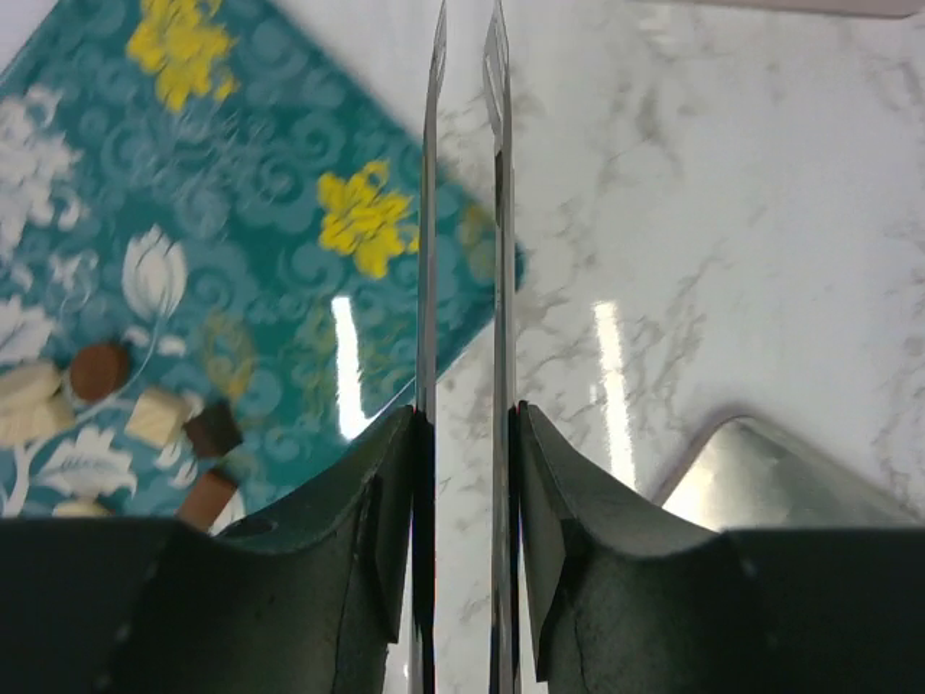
Prompt: Is a rightward sweep from the image centre the one that risks meeting the teal flowered tray at (x=210, y=194)? Return JSON.
Response: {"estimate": "no"}

Prompt: In an upside-down mirrored copy of this picture, flipped only top to bottom, which half holds the part of the teal flowered tray at (x=210, y=194): right or left? Return JSON.
Response: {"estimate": "left"}

